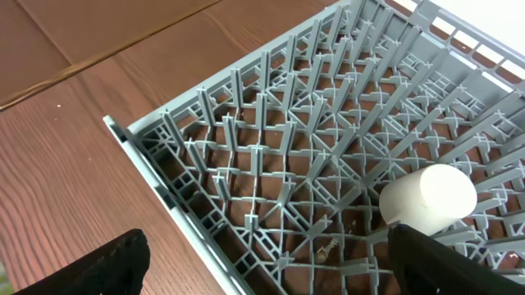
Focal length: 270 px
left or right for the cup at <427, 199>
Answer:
right
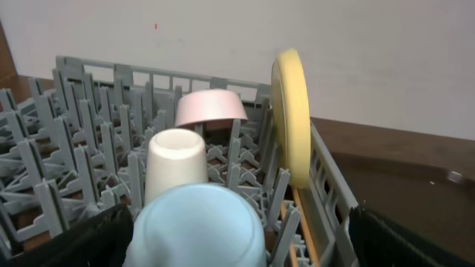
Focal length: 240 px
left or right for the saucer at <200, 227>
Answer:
left
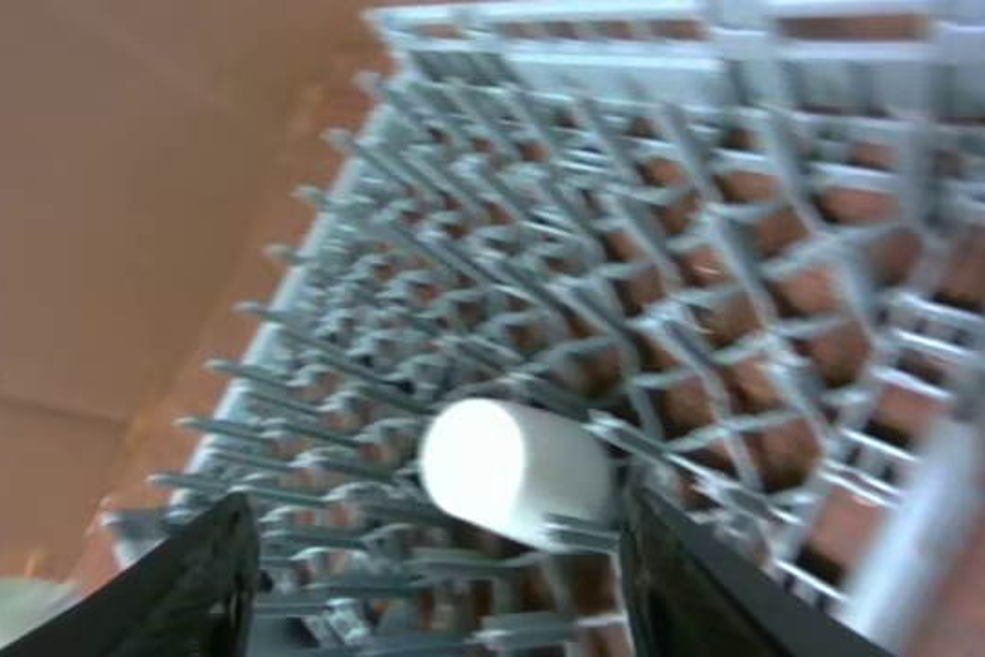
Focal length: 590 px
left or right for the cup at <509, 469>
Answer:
right
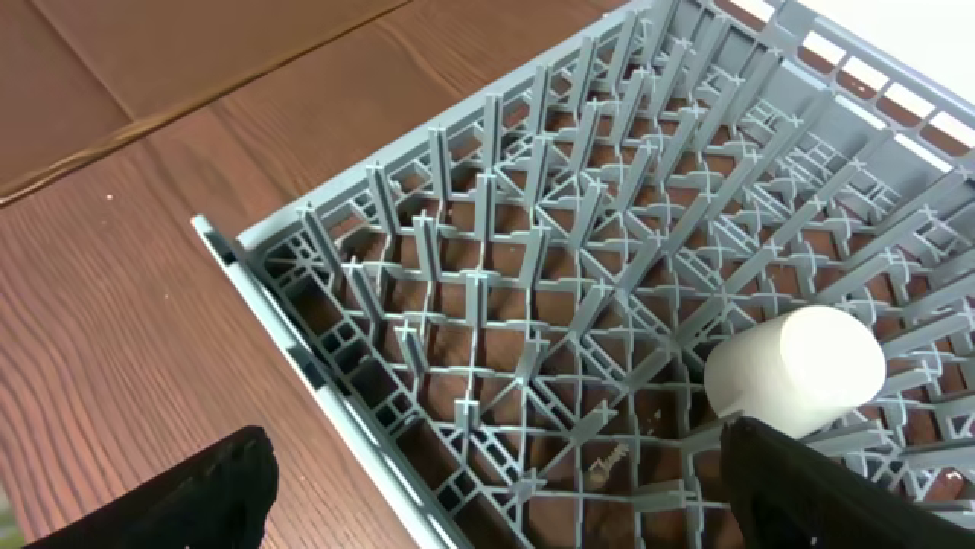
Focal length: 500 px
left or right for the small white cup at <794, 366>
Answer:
right
